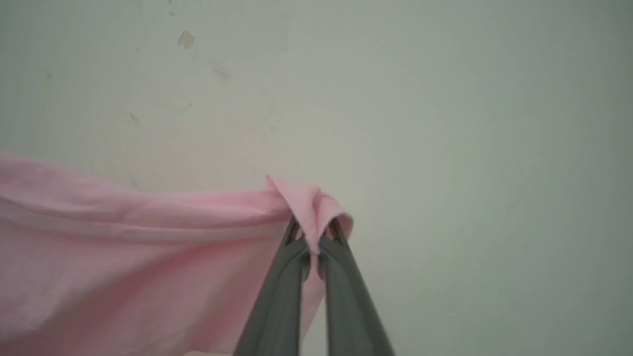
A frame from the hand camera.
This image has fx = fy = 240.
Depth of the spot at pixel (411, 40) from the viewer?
29.6 centimeters
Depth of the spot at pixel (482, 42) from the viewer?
30.0 centimeters
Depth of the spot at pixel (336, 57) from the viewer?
25.8 centimeters
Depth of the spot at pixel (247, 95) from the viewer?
26.4 centimeters
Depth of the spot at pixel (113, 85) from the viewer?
27.4 centimeters
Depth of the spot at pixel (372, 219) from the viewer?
34.0 centimeters
